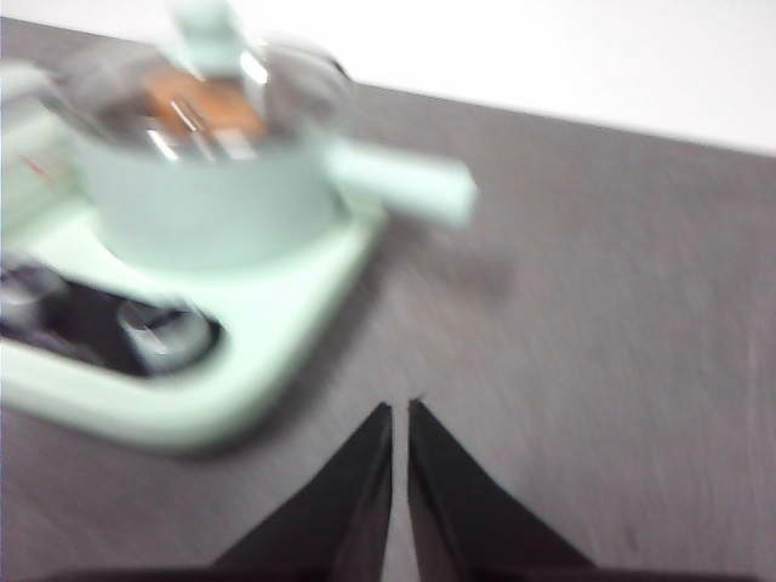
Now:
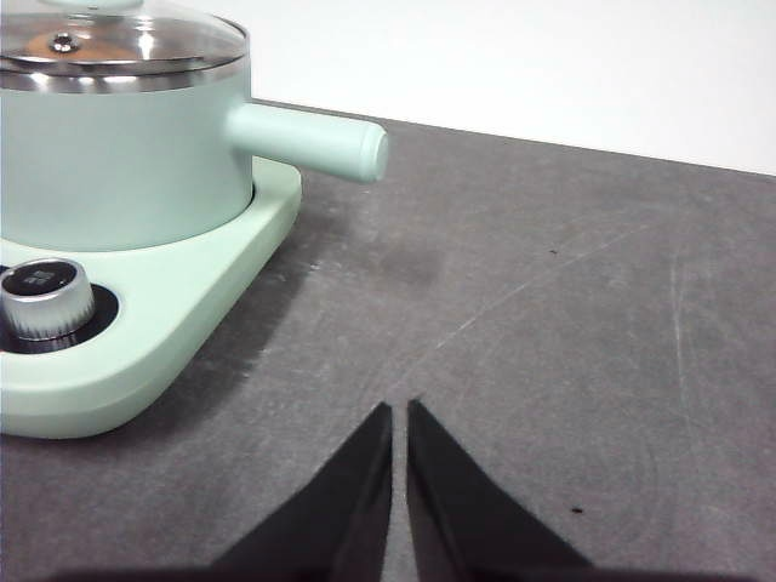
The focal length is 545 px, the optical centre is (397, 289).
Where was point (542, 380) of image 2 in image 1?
[604, 399]
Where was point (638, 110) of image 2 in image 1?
[738, 97]
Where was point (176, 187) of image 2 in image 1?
[280, 223]
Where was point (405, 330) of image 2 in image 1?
[477, 343]
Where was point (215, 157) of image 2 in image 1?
[312, 195]
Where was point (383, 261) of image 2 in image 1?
[460, 270]
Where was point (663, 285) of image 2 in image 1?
[743, 299]
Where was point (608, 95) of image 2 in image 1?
[705, 81]
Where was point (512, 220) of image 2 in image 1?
[591, 223]
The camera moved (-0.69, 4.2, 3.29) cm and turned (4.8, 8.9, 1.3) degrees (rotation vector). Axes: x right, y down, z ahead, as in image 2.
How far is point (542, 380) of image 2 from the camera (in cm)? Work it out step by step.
Match in image 1: (604, 399)
Lens distortion: small
Corrected for the turn = (604, 399) rotated by (-4.8, -8.9, -1.3) degrees = (518, 438)
Disparity in y = 438 - 380 = 58 px
Pixels from centre = 438 - 289 = 149 px
Depth = (focal length · move down - pixels from centre · move ahead) / disparity = (545 · 4.2 - 149 · 3.29) / 58 = (2289 - 490.21) / 58 = 1798.79 / 58 = 31.0 cm
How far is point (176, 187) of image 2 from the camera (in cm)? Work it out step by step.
Match in image 1: (280, 223)
Lens distortion: small
Corrected for the turn = (280, 223) rotated by (-4.8, -8.9, -1.3) degrees = (188, 271)
Disparity in y = 271 - 187 = 84 px
Pixels from centre = 271 - 289 = -18 px
Depth = (focal length · move down - pixels from centre · move ahead) / disparity = (545 · 4.2 - (-18) · 3.29) / 84 = (2289 - (-59.22)) / 84 = 2348.22 / 84 = 28.0 cm
